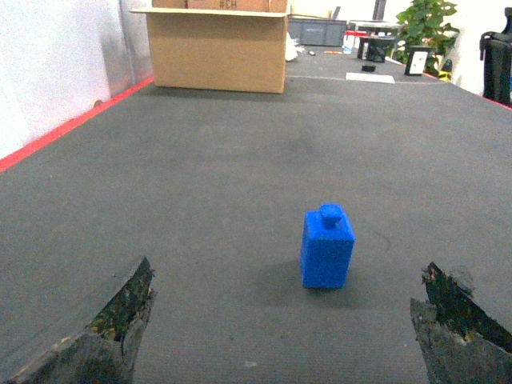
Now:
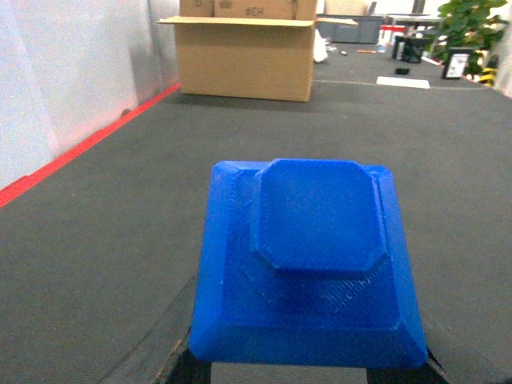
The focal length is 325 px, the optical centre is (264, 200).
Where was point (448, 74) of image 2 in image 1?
[411, 71]
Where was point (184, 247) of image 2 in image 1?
[174, 218]
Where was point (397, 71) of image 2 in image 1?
[363, 68]
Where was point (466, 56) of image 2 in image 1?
[425, 54]
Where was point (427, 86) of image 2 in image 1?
[392, 81]
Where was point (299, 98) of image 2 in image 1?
[274, 90]
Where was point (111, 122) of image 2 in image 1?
[84, 112]
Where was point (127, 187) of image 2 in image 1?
[108, 168]
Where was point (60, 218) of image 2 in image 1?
[39, 196]
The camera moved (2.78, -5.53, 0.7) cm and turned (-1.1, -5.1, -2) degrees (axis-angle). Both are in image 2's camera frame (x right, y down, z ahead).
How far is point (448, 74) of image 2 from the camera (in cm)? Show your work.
Match in image 1: (411, 71)
Lens distortion: small
Corrected for the turn = (411, 71) rotated by (1.1, 5.1, 2) degrees = (454, 63)
Shift in y = 63 − 74 = -11 px
Pixels from centre = 63 − 200 = -137 px
Depth = (focal length × move down − pixels from centre × move ahead) / shift = (325 × (-5.53) − (-137) × 0.7) / (-11) = (-1797.25 − (-95.9)) / (-11) = -1701.35 / (-11) = 154.7 cm
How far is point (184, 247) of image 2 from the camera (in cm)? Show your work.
Match in image 1: (174, 218)
Lens distortion: small
Corrected for the turn = (174, 218) rotated by (1.1, 5.1, 2) degrees = (204, 209)
Shift in y = 209 − 247 = -38 px
Pixels from centre = 209 − 200 = 9 px
Depth = (focal length × move down − pixels from centre × move ahead) / shift = (325 × (-5.53) − 9 × 0.7) / (-38) = (-1797.25 − 6.3) / (-38) = -1803.55 / (-38) = 47.5 cm
